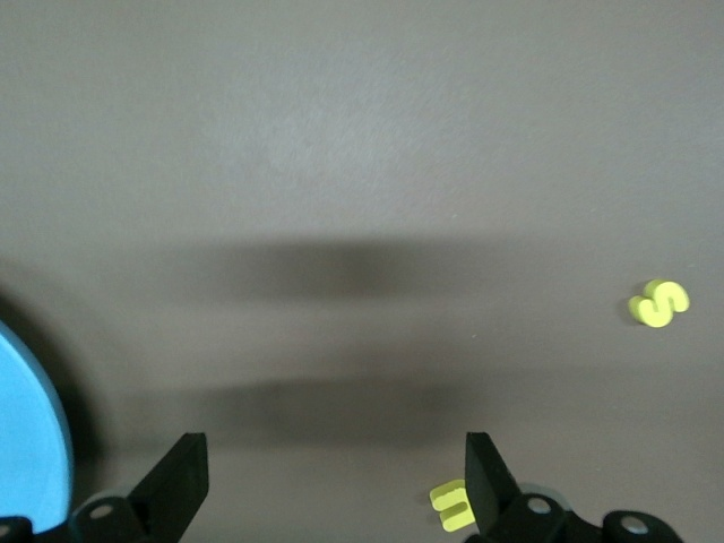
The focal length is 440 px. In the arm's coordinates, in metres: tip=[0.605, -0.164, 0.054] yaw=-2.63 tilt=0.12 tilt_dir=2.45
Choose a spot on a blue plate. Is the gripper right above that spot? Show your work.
Blue plate: at (36, 451)
Spot straight below the gripper: (340, 374)
Offset right in the picture ≈ -0.149 m
Offset up in the picture ≈ -0.029 m
Picture right, in the arm's axes = (cos(yaw), sin(yaw)) = (cos(-2.63), sin(-2.63)) = (-0.872, -0.490)
Picture up, in the arm's axes = (-sin(yaw), cos(yaw)) = (0.490, -0.872)
Move = offset right × picture right + offset up × picture up = -0.149 × (-0.872, -0.490) + (-0.029) × (0.490, -0.872) = (0.116, 0.098) m
New position = tip + move = (0.605, -0.164) + (0.116, 0.098) = (0.721, -0.066) m
Distance to move = √(0.116² + 0.098²) = 0.152 m
Lined up (within 0.02 m)? 0.152 ≥ 0.02, so no
